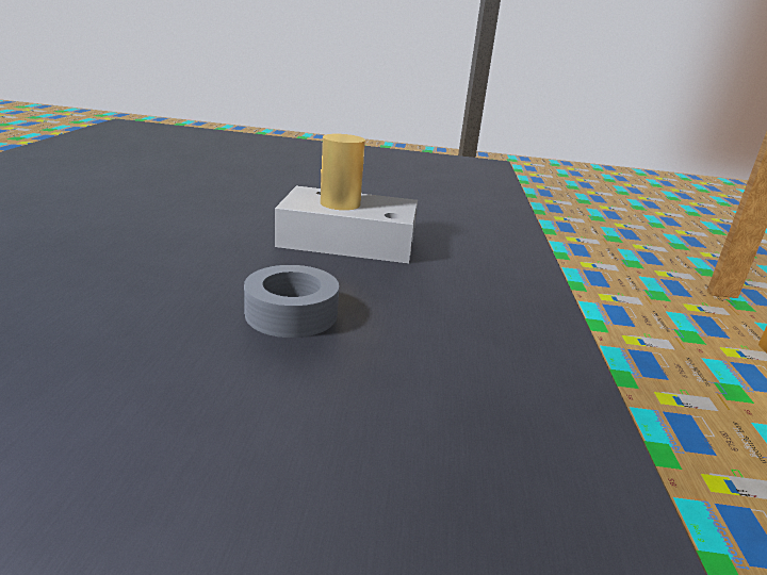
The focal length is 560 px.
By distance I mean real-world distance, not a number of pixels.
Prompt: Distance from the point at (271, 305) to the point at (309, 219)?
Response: 5 inches

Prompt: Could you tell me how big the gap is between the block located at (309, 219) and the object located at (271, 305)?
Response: 3 inches

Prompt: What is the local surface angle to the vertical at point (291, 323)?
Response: 0°

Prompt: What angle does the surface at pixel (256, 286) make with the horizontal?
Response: 0°

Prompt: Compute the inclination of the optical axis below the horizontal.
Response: 26°

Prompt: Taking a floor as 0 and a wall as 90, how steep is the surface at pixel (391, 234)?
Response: 90°

